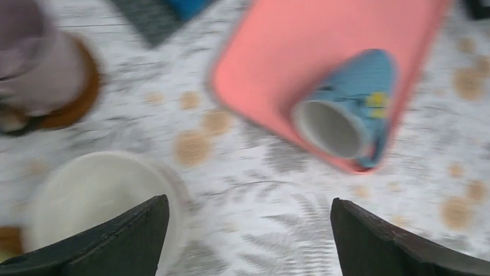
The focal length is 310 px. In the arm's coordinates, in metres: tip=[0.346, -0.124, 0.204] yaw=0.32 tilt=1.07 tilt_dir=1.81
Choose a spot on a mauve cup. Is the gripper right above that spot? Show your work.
Mauve cup: at (15, 56)
Where the gripper would land: (225, 218)
Gap right in the picture: about -0.189 m
Gap up in the picture: about 0.132 m
Picture right, in the arm's axes = (cos(yaw), sin(yaw)) = (cos(0.32), sin(0.32)) = (0.949, 0.315)
Picture up, in the arm's axes = (-sin(yaw), cos(yaw)) = (-0.315, 0.949)
Move = gap right * picture right + gap up * picture up = -0.189 * (0.949, 0.315) + 0.132 * (-0.315, 0.949) = (-0.221, 0.066) m
Target = tip + move = (0.346, -0.124) + (-0.221, 0.066) = (0.125, -0.058) m
Distance to move = sqrt((-0.221)^2 + 0.066^2) = 0.231 m
Lined up (within 0.02 m)? 0.231 >= 0.02, so no
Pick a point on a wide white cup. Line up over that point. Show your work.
Wide white cup: at (95, 201)
Where the gripper would land: (225, 218)
Gap right in the picture: about -0.131 m
Gap up in the picture: about 0.014 m
Picture right, in the arm's axes = (cos(yaw), sin(yaw)) = (cos(0.32), sin(0.32)) = (0.949, 0.315)
Picture up, in the arm's axes = (-sin(yaw), cos(yaw)) = (-0.315, 0.949)
Move = gap right * picture right + gap up * picture up = -0.131 * (0.949, 0.315) + 0.014 * (-0.315, 0.949) = (-0.129, -0.028) m
Target = tip + move = (0.346, -0.124) + (-0.129, -0.028) = (0.217, -0.152) m
Distance to move = sqrt((-0.129)^2 + (-0.028)^2) = 0.132 m
Lined up before the move (within 0.02 m)? 0.132 >= 0.02, so no
